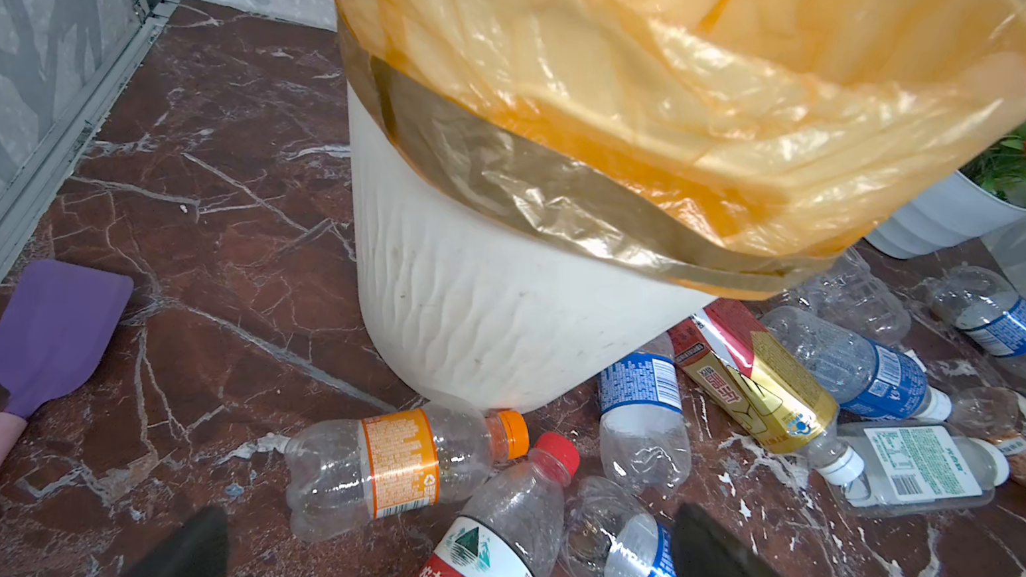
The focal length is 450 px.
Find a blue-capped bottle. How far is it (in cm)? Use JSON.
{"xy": [643, 421], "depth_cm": 32.6}
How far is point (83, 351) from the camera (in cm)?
30.4
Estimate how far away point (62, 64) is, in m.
0.47
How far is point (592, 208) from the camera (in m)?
0.14
